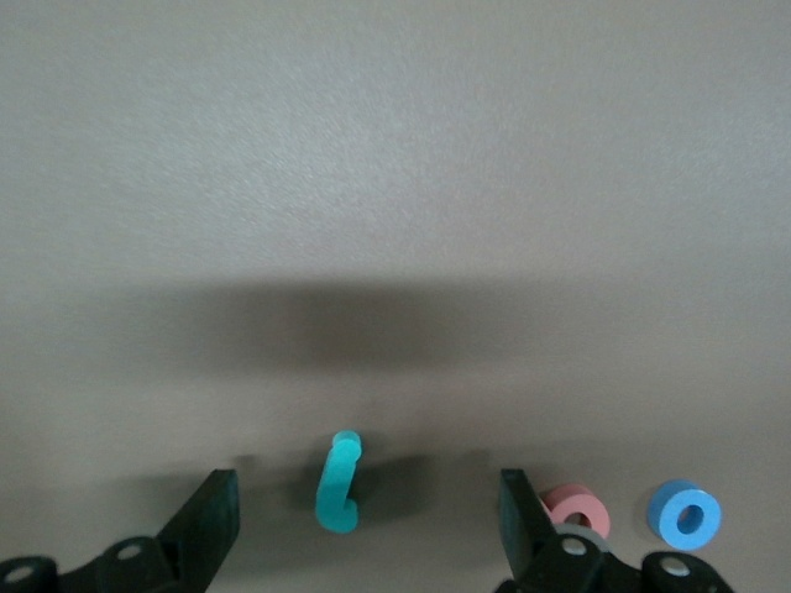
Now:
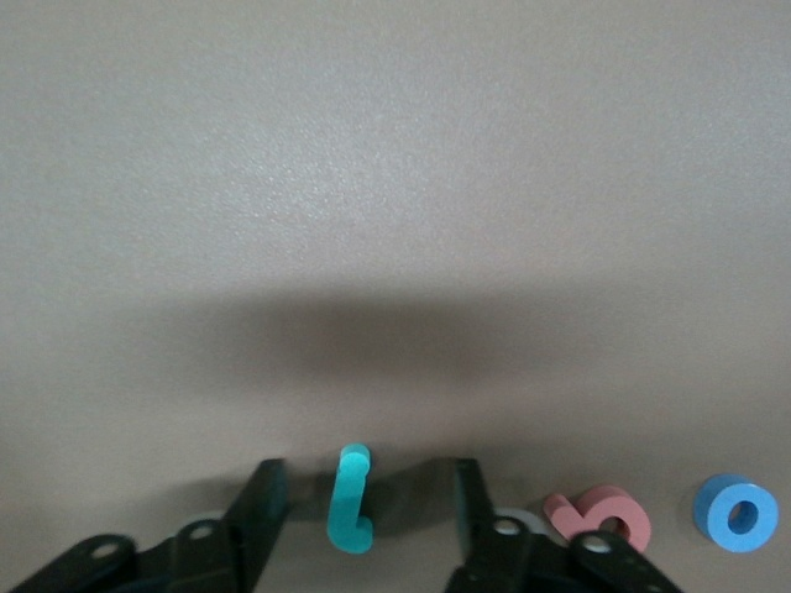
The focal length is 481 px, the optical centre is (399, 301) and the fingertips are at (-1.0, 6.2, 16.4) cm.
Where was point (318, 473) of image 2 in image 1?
[309, 457]
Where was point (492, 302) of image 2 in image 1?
[487, 306]
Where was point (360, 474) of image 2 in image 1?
[351, 460]
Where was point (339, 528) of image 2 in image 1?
[326, 509]
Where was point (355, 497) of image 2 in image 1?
[344, 481]
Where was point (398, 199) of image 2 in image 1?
[409, 204]
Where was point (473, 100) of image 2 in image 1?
[488, 119]
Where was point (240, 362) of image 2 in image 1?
[242, 347]
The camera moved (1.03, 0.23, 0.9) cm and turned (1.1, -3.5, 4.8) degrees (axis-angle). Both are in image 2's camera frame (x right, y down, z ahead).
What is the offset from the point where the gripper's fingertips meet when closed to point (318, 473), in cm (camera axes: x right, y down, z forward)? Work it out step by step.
Same point in image 1: (309, 457)
Lens distortion: small
Corrected for the turn = (309, 457) rotated by (-1.1, 3.5, -4.8) degrees = (352, 472)
Disparity in x = 352 − 318 = 34 px
Pixels from centre = 352 − 399 = -47 px
Depth = (focal length × move right − pixels from centre × move ahead) / disparity = (481 × 1.03 − (-47) × 0.9) / 34 = (495.43 − (-42.3)) / 34 = 537.73 / 34 = 15.8 cm
Right of the camera = (x − centre x) × depth / focal length = (318 − 399) × 15.8 / 481 = -2.7 cm
Down from the camera = (y − centre y) × depth / focal length = (473 − 301) × 15.8 / 481 = 5.6 cm
Offset = (right, down, depth) − fingertips = (-2.7, 5.6, 15.8) − (-1.0, 6.2, 16.4) = (-1.7, -0.6, -0.6) cm
If I closed now, would that point be between the fingertips? yes
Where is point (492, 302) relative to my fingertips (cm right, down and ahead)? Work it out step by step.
Same point in image 1: (487, 306)
Lens distortion: small
Corrected for the turn = (487, 306) rotated by (-1.1, 3.5, -4.8) degrees = (518, 307)
Disparity in x = 518 − 492 = 26 px
Pixels from centre = 518 − 399 = 119 px
Depth = (focal length × move right − pixels from centre × move ahead) / disparity = (481 × 1.03 − 119 × 0.9) / 26 = (495.43 − 107.1) / 26 = 388.33 / 26 = 14.9 cm
Right of the camera = (x − centre x) × depth / focal length = (492 − 399) × 14.9 / 481 = 2.9 cm
Down from the camera = (y − centre y) × depth / focal length = (302 − 301) × 14.9 / 481 = 0.0 cm
Offset = (right, down, depth) − fingertips = (2.9, 0.0, 14.9) − (-1.0, 6.2, 16.4) = (3.9, -6.2, -1.5) cm
If I closed now, would that point be between the fingertips? no
